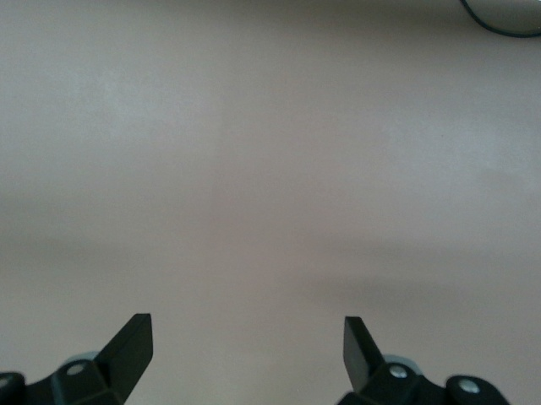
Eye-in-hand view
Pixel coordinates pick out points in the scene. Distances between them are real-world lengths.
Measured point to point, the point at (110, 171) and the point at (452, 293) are 26 inches apart.
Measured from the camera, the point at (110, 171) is 22 inches away.
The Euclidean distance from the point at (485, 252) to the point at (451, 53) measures 14 inches.
